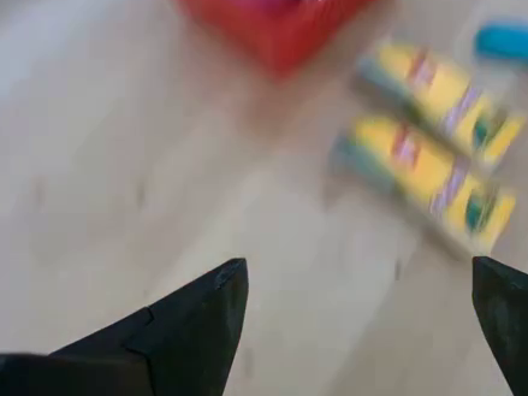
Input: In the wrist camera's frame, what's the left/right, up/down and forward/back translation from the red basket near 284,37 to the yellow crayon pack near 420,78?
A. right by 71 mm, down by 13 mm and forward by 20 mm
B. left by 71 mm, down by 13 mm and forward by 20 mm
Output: A. right by 71 mm, down by 13 mm and forward by 20 mm
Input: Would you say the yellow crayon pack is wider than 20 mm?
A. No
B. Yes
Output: B. Yes
